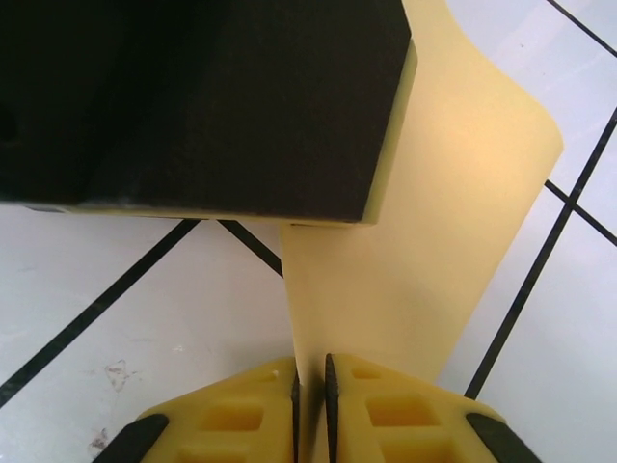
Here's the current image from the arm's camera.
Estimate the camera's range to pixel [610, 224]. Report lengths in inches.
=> 6.1 inches
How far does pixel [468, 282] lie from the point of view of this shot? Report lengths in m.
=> 0.129 meters
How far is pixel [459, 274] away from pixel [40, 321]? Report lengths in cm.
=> 12.4 centimeters
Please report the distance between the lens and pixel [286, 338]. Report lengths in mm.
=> 110 millimeters
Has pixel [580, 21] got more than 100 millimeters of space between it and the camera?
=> yes
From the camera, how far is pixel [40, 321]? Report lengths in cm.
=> 9.7 centimeters
